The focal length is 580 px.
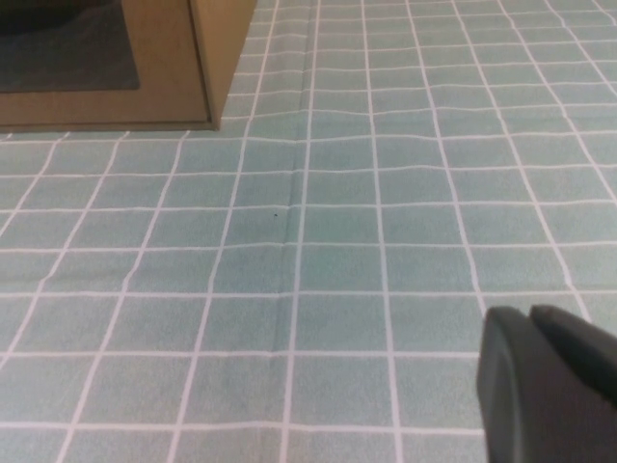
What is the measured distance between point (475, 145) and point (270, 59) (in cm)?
22.8

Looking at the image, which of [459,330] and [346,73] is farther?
[346,73]

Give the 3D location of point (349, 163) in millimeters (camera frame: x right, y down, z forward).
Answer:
(34, -53, 412)

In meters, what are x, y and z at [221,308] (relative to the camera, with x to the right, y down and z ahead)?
(-0.043, 0.038, 0.313)

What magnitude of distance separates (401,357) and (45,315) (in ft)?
0.621

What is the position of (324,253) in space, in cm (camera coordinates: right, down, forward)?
(1.4, 0.9, 34.2)

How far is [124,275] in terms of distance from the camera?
337 millimetres

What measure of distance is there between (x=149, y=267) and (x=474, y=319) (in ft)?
0.602

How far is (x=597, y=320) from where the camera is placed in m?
0.295

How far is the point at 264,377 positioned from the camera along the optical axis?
27.8 centimetres

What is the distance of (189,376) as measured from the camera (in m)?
0.280

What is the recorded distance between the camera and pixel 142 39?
0.409m

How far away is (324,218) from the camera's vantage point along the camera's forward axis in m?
0.366

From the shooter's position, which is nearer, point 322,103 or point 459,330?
point 459,330

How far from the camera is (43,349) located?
0.298 m

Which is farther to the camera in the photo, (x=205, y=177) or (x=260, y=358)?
(x=205, y=177)

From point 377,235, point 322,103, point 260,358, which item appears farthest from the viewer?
point 322,103

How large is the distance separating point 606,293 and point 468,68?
0.275 metres

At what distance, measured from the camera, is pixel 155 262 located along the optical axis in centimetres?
34.3

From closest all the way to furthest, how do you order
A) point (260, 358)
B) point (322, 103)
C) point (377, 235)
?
1. point (260, 358)
2. point (377, 235)
3. point (322, 103)

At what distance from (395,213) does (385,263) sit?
0.153ft

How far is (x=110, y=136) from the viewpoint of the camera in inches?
18.04

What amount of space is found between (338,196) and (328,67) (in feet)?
0.648
